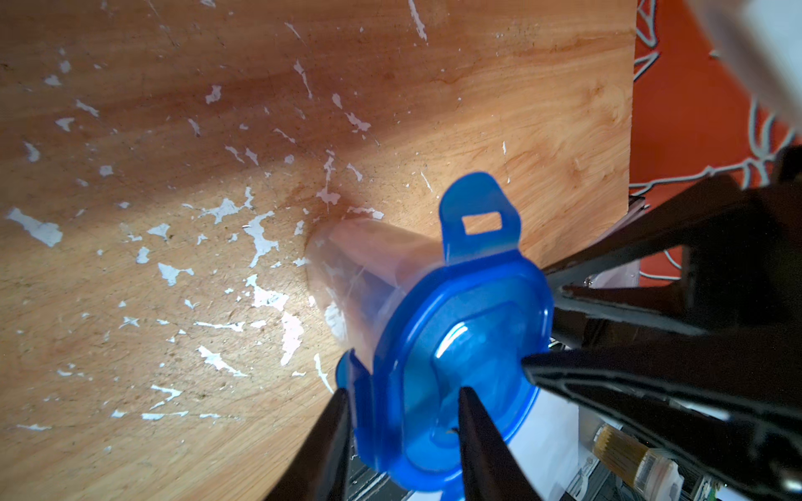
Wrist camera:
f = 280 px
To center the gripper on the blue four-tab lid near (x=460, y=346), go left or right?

right

